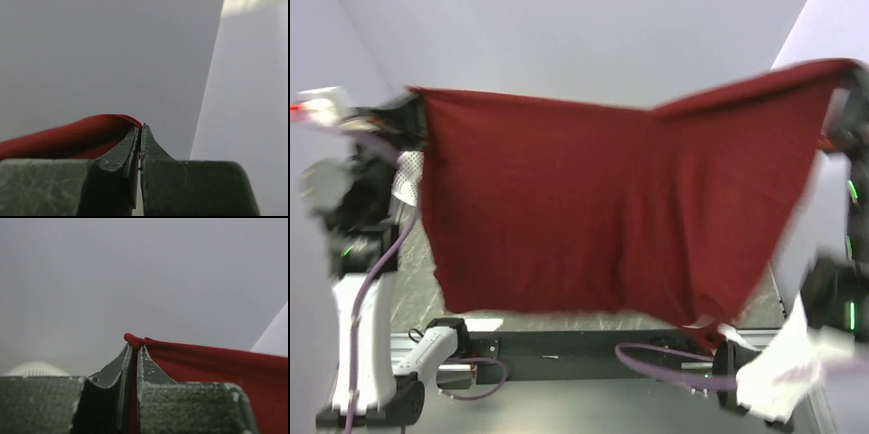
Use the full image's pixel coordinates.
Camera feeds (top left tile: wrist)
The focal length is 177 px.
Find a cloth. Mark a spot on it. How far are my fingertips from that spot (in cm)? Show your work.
Where the fingertips would meet: pixel (141, 129), depth ≈ 14.9 cm
Cloth: pixel (67, 137), depth ≈ 13.7 cm
Forward = object depth - fingertip depth = 13.7 - 14.9 = -1.2 cm
Right of the fingertips ≈ -5.7 cm
Down from the fingertips ≈ 0.5 cm
Straight-line distance = √(forward² + right² + down²) = √((-1.2)² + (-5.7)² + 0.5²) = 5.8 cm
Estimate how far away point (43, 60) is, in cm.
64.1
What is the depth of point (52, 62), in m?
0.648
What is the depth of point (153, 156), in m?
0.082
